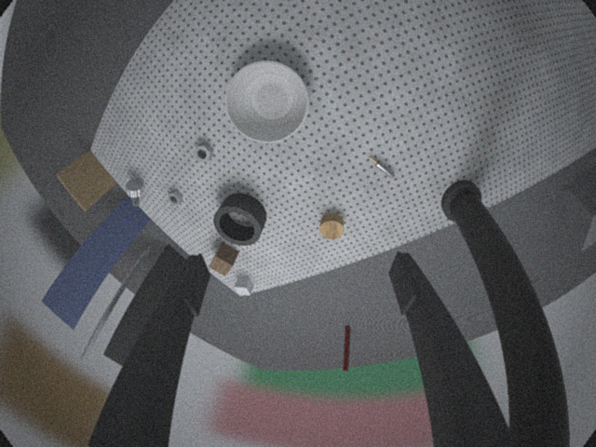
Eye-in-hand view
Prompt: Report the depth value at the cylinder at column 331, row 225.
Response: 42.8 cm

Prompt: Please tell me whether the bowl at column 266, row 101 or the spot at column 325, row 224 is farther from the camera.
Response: the spot at column 325, row 224

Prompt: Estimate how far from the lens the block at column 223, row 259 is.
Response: 51.6 cm

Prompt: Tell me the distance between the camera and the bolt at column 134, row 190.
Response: 42.7 cm

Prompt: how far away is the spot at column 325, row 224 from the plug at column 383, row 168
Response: 15.2 cm

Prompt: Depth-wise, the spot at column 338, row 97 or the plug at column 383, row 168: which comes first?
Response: the spot at column 338, row 97

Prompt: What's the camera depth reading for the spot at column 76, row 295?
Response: 108.1 cm

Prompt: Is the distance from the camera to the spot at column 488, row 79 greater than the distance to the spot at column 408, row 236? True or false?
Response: false

